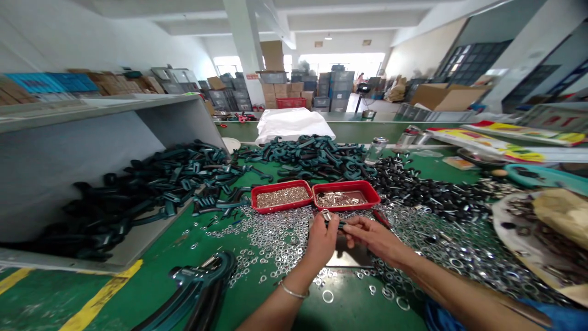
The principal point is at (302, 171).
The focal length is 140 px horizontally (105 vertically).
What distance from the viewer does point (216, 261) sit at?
31.8 centimetres

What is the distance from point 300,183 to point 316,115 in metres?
0.67

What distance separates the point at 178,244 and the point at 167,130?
1.996 feet

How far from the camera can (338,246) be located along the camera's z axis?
0.37 meters

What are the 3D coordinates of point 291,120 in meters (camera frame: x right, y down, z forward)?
(-0.066, -0.405, 0.856)

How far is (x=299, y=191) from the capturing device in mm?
542

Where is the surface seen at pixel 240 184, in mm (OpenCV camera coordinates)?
(-266, 79, 612)

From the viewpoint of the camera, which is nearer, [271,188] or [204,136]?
[271,188]

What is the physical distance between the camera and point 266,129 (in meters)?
0.78

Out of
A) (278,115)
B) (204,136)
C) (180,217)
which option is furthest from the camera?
(278,115)

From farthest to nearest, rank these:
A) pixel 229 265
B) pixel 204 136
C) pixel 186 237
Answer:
pixel 204 136 → pixel 186 237 → pixel 229 265

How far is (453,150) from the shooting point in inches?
36.04

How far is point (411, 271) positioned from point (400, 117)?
2204 mm

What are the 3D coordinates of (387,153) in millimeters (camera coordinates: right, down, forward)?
(512, -139, 860)

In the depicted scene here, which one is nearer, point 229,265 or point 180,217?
point 229,265

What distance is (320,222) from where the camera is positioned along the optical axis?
1.040 ft

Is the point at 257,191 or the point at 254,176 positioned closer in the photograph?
the point at 257,191

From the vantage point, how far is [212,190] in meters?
0.57

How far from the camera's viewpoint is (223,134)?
1475 mm

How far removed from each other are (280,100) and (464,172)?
3.54m

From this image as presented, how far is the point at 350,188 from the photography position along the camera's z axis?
1.730ft

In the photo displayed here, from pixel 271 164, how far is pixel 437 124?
161.3 cm

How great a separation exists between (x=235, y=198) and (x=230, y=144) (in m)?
0.64
